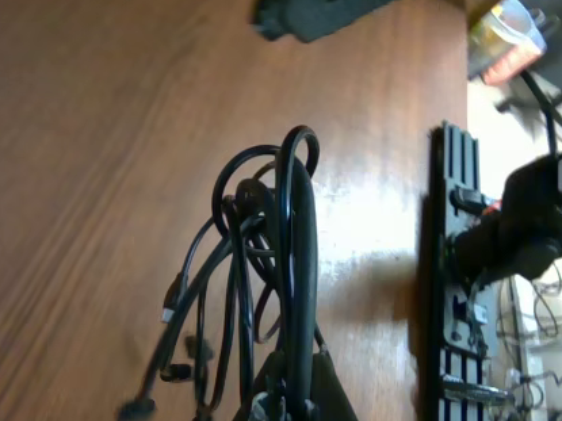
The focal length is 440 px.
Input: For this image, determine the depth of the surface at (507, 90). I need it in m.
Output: 2.336 metres
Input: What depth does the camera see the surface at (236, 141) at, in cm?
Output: 44.5 centimetres
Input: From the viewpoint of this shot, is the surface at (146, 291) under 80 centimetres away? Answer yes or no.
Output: yes
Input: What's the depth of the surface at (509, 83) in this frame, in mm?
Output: 2371 millimetres
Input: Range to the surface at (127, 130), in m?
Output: 0.403 metres
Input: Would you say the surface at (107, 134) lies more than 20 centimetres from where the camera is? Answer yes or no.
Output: yes
